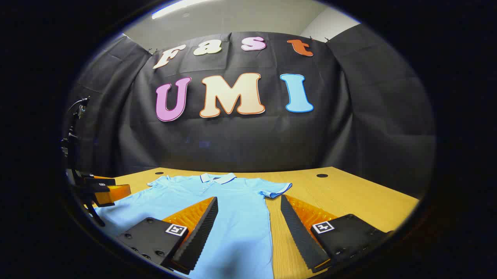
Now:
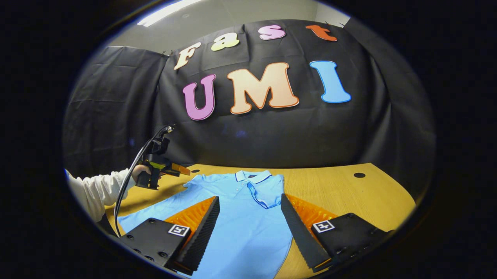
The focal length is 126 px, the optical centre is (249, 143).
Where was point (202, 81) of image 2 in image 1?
[177, 83]
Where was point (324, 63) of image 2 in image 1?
[293, 76]
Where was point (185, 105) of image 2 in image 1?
[156, 105]
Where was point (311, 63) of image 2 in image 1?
[281, 75]
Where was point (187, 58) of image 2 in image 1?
[168, 58]
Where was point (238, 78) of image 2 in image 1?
[211, 84]
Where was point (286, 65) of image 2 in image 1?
[258, 75]
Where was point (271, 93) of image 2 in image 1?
[240, 101]
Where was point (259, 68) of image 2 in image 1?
[233, 77]
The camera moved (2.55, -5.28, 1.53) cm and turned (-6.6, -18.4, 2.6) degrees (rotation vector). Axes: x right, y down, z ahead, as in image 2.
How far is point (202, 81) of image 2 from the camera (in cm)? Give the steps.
Match in image 1: (177, 83)
Lens distortion: too large to triangulate
Depth by eye ≈ 68.1 cm
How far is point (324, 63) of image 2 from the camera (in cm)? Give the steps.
Match in image 1: (293, 76)
Lens distortion: too large to triangulate
Depth by eye ≈ 47.0 cm
